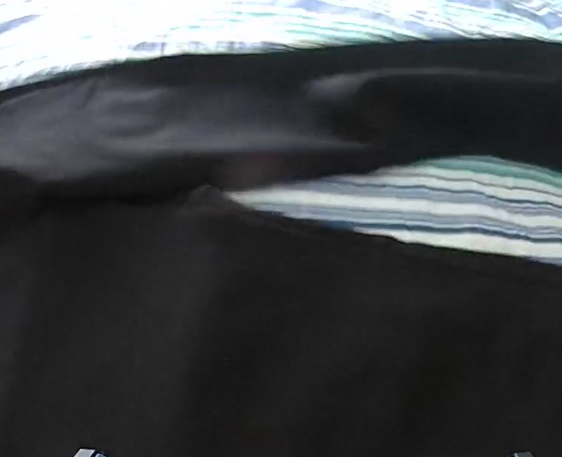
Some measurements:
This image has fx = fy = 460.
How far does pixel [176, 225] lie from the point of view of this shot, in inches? 10.0 inches.
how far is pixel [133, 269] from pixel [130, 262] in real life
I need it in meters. 0.005 meters.
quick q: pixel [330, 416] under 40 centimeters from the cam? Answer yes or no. Yes.
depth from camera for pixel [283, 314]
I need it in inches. 9.1 inches.
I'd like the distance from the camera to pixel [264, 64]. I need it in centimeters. 38.7 centimeters.
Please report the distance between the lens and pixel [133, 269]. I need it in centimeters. 24.2 centimeters.
